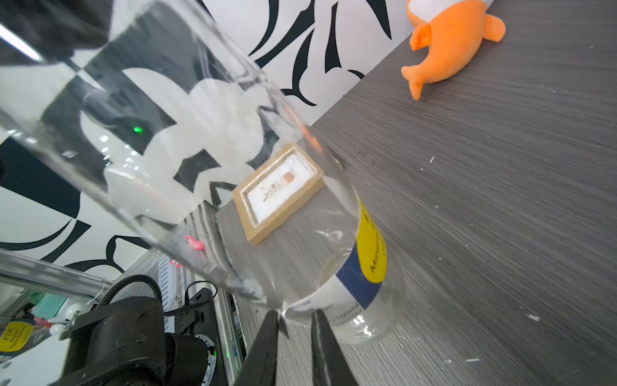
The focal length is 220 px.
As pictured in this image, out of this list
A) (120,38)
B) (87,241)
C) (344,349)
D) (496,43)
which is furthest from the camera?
(87,241)

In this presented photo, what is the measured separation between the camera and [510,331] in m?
0.181

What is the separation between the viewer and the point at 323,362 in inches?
2.58

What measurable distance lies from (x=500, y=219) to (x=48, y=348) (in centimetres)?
43.1

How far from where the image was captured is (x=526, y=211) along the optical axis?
0.719ft

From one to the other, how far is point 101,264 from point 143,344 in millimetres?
406

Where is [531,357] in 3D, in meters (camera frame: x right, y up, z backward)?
(0.165, -0.114, -0.170)

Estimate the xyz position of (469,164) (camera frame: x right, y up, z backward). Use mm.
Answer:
(189, 31, -268)

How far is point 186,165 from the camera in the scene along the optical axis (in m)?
0.077

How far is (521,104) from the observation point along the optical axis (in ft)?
0.918

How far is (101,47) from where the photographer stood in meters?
0.062

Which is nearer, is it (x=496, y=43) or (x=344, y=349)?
(x=344, y=349)

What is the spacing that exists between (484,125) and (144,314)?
0.437 metres

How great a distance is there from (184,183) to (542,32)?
49.0 cm

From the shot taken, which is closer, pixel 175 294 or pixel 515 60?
pixel 515 60

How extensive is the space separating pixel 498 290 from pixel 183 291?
425 millimetres

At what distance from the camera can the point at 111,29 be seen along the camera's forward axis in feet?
0.206

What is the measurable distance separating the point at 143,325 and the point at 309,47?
1.592ft

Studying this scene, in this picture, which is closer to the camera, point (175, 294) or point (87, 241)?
point (175, 294)

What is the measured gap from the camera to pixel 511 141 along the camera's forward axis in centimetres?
26.0

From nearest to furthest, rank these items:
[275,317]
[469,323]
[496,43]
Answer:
1. [275,317]
2. [469,323]
3. [496,43]

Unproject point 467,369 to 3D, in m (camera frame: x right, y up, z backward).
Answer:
(0.127, -0.132, -0.180)

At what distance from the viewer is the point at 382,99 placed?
0.405 metres
